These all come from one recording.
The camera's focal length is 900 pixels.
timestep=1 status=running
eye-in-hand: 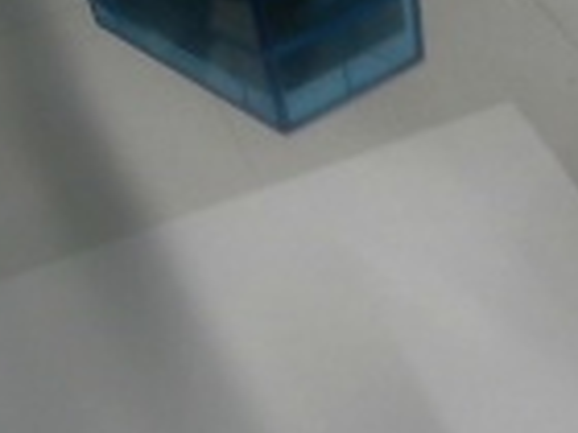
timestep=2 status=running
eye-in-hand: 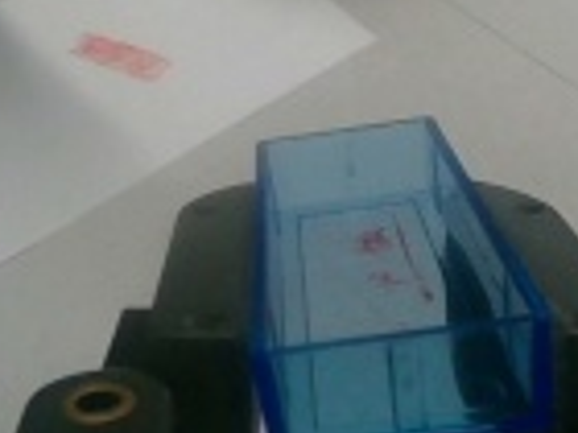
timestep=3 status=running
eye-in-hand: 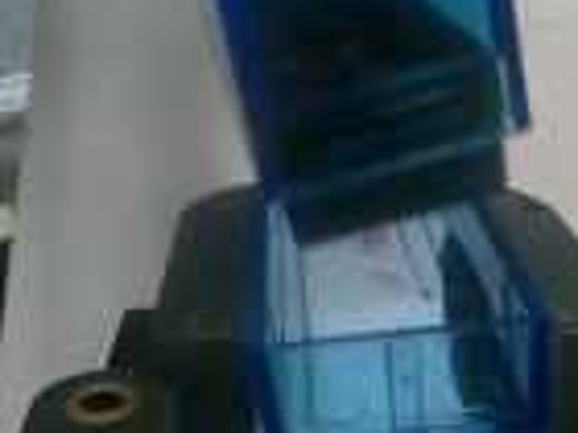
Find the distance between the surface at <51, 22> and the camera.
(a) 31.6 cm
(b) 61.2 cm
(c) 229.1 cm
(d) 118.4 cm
a
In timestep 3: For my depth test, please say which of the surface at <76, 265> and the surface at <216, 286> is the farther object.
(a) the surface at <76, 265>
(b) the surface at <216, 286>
a
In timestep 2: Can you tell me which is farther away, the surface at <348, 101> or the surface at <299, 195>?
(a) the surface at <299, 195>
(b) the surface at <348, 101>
b
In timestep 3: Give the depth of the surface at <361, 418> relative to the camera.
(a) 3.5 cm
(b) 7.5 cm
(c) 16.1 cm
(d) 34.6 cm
b
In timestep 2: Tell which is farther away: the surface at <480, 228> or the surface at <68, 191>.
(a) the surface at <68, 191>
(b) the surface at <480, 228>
a
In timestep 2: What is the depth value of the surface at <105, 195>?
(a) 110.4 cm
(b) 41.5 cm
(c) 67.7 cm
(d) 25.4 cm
d
